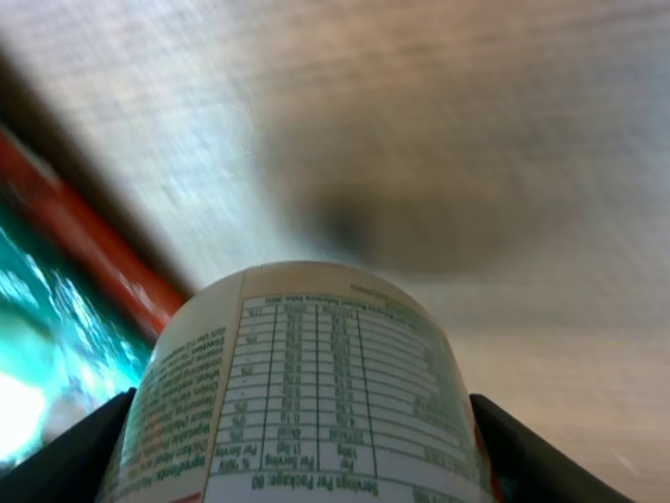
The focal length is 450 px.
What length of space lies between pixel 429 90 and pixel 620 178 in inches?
1.56

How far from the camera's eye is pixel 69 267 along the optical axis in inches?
4.92

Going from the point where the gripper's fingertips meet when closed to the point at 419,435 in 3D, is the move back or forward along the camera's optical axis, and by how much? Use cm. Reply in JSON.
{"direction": "back", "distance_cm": 2.8}

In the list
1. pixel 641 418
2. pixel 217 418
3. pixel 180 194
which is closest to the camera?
pixel 217 418

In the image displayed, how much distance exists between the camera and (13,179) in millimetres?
108

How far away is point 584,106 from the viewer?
7.7 centimetres

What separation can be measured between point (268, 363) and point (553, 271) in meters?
0.08

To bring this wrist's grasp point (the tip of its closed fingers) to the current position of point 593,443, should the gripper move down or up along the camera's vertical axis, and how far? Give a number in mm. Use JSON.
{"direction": "down", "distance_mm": 42}

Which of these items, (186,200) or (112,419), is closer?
(112,419)

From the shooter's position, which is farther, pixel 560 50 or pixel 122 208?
pixel 122 208

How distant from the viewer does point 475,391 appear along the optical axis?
169 millimetres

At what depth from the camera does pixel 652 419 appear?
0.16m

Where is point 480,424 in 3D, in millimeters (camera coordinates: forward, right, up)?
(84, 26, -31)

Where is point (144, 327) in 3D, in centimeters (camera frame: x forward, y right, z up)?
(14.3, -6.2, -2.5)

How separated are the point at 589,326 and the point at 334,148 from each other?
85 millimetres

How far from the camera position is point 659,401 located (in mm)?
150

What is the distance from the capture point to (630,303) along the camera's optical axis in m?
0.11

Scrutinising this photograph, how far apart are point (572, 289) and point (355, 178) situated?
0.201 feet

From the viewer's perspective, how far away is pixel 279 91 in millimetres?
83

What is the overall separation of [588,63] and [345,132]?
41 mm

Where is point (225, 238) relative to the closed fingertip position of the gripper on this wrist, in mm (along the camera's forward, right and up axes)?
(28, -23, 38)

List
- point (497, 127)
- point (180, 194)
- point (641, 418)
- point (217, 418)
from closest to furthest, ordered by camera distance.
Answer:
point (217, 418) → point (497, 127) → point (180, 194) → point (641, 418)

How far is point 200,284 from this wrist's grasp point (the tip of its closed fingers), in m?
0.07

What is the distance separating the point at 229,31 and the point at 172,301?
0.309ft

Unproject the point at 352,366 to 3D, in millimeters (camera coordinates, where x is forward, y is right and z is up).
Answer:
(69, 3, -18)

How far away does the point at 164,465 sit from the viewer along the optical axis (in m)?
0.06
